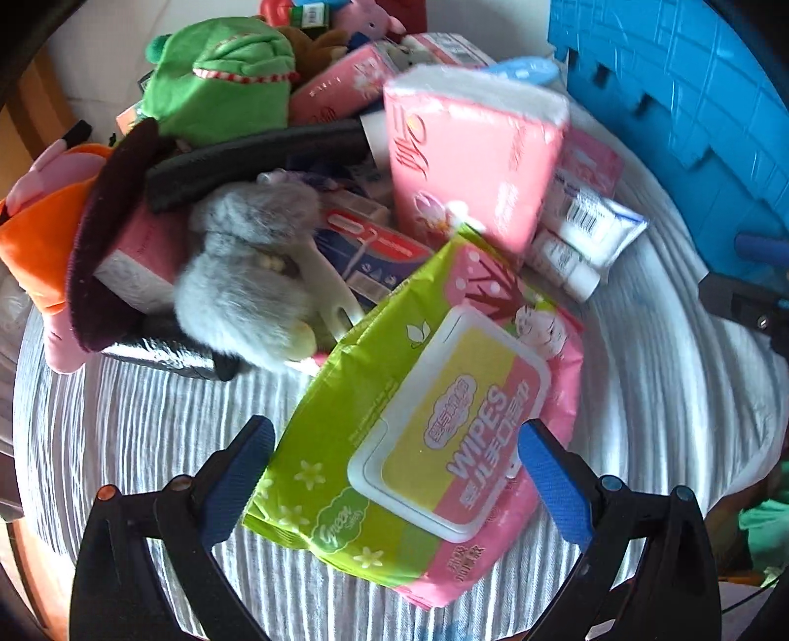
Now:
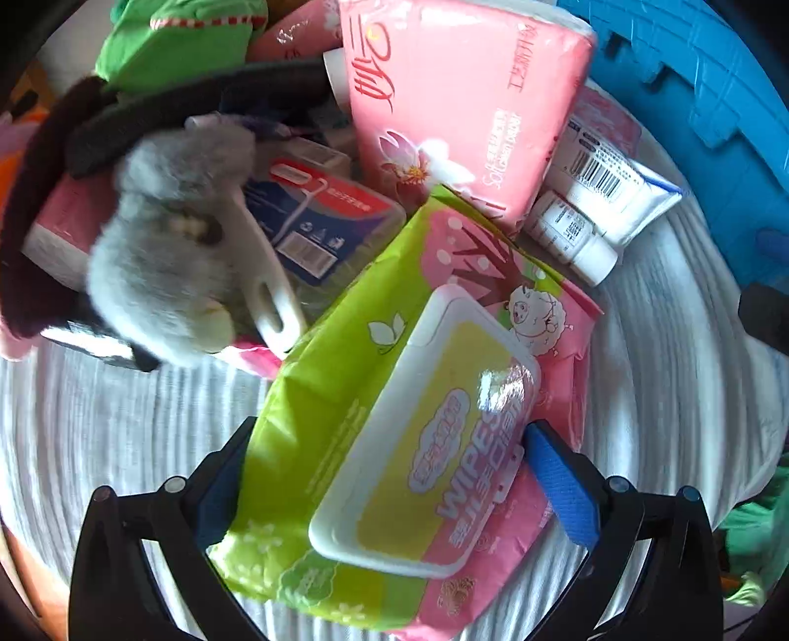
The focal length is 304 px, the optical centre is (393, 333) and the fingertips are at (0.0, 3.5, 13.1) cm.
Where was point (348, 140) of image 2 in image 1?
[383, 193]
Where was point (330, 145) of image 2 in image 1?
[369, 197]
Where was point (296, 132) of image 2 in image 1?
[340, 185]
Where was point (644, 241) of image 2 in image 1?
[627, 259]
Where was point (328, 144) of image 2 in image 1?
[367, 195]
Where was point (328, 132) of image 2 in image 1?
[365, 185]
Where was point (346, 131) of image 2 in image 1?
[380, 184]
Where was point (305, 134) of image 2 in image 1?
[348, 187]
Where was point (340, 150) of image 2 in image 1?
[379, 202]
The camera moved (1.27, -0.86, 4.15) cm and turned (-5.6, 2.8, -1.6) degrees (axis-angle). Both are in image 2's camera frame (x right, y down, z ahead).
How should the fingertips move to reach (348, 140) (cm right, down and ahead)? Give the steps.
Same point in image 1: (383, 193)
Lens distortion: too large to triangulate
Depth by eye ≈ 14.6 cm
Right of the camera ≈ -2.5 cm
Down from the camera ≈ -11.0 cm
Offset = (right, down, depth) - fingertips = (-2.5, -11.0, 14.6) - (0.0, 3.5, 13.1) = (-2.5, -14.5, 1.5) cm
Between the fingers? no
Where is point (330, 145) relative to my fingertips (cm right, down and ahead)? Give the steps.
Same point in image 1: (369, 197)
Lens distortion: too large to triangulate
Depth by eye ≈ 14.5 cm
Right of the camera ≈ -3.6 cm
Down from the camera ≈ -10.6 cm
Offset = (right, down, depth) - fingertips = (-3.6, -10.6, 14.5) - (0.0, 3.5, 13.1) = (-3.6, -14.1, 1.4) cm
Between the fingers? no
